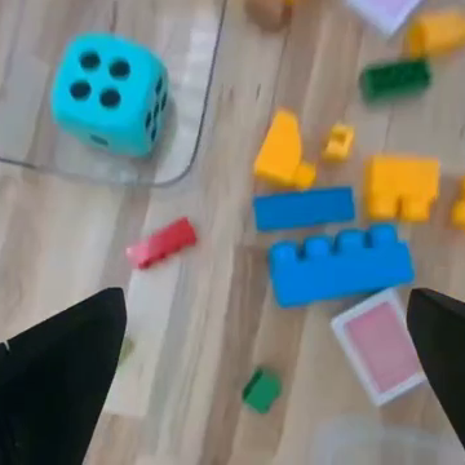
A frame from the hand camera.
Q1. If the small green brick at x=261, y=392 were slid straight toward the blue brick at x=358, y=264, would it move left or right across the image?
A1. Right.

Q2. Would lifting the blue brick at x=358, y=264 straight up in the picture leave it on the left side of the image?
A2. No.

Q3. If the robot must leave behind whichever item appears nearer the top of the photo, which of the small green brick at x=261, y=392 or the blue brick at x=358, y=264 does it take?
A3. The small green brick.

